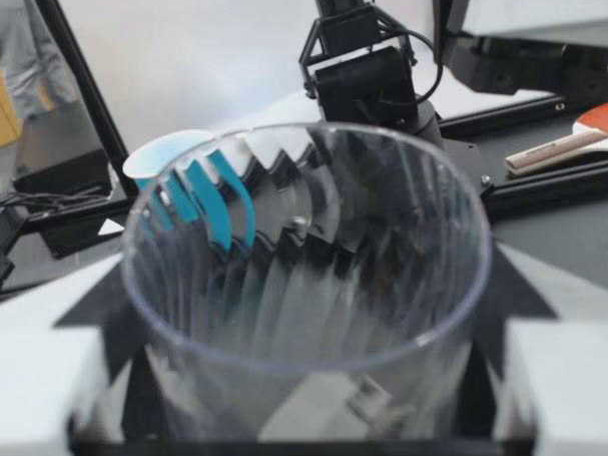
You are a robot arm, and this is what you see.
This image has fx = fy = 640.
the surface at (x=592, y=123) to the surface at (x=369, y=19) depth separation: 0.139 m.
the surface at (x=369, y=19) distance from the surface at (x=534, y=184): 0.220 m.
sensor-to-surface at (x=488, y=118) distance: 0.736 m.
